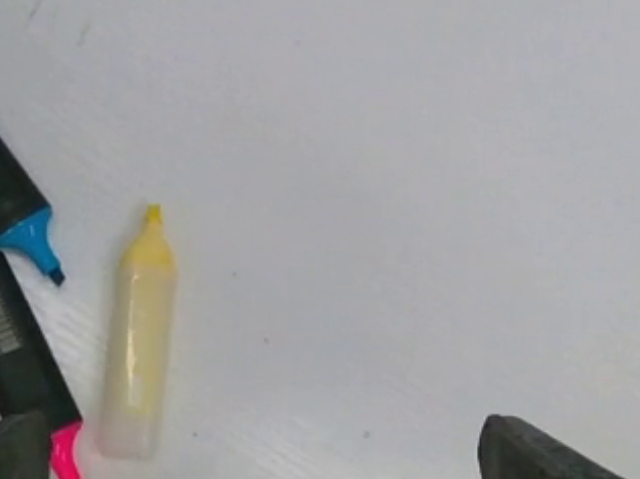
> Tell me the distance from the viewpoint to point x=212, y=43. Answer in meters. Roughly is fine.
0.34
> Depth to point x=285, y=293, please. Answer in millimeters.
335
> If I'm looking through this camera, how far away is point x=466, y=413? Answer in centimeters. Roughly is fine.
35
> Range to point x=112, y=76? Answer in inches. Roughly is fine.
13
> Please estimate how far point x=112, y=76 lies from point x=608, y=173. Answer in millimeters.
239
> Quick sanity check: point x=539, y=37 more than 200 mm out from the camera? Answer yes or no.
yes
